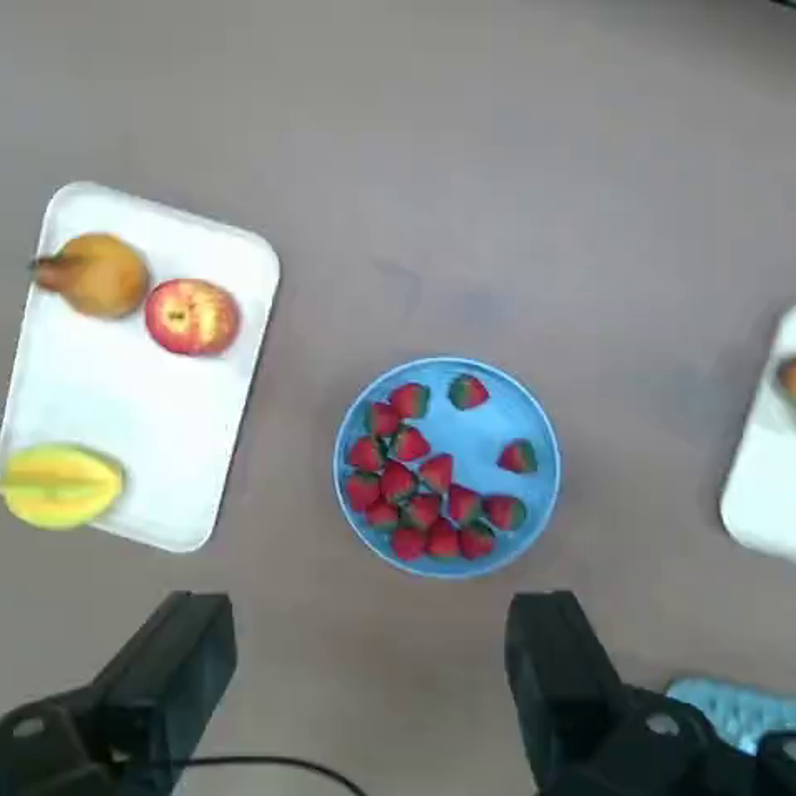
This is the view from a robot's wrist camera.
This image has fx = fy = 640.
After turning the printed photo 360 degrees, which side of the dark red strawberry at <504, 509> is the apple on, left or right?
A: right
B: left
B
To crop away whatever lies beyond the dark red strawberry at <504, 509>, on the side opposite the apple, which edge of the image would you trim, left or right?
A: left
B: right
B
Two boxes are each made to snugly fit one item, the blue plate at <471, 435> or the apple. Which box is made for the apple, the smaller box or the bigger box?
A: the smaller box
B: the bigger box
A
